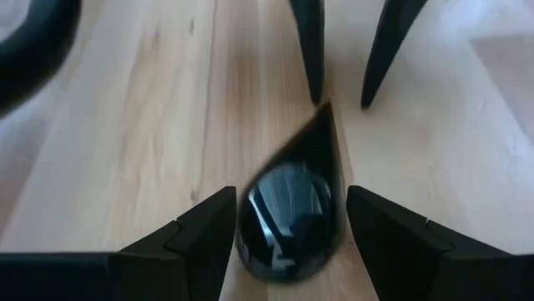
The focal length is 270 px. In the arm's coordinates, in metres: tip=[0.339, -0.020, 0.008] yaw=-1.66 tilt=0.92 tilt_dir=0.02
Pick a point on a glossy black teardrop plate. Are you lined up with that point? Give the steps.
Glossy black teardrop plate: at (289, 221)
Going straight down, the gripper lands at: (295, 207)
Gap right in the picture ≈ -0.003 m
Gap up in the picture ≈ -0.005 m
Picture right, in the arm's axes = (cos(yaw), sin(yaw)) = (cos(-1.66), sin(-1.66)) = (-0.089, -0.996)
Picture up, in the arm's axes = (-sin(yaw), cos(yaw)) = (0.996, -0.089)
Move = gap right * picture right + gap up * picture up = -0.003 * (-0.089, -0.996) + (-0.005) * (0.996, -0.089) = (-0.005, 0.003) m
Goal = tip + move = (0.339, -0.020) + (-0.005, 0.003) = (0.334, -0.017) m
Distance to move = sqrt((-0.005)^2 + 0.003^2) = 0.006 m
Lined up (within 0.02 m)? 0.006 < 0.02, so yes
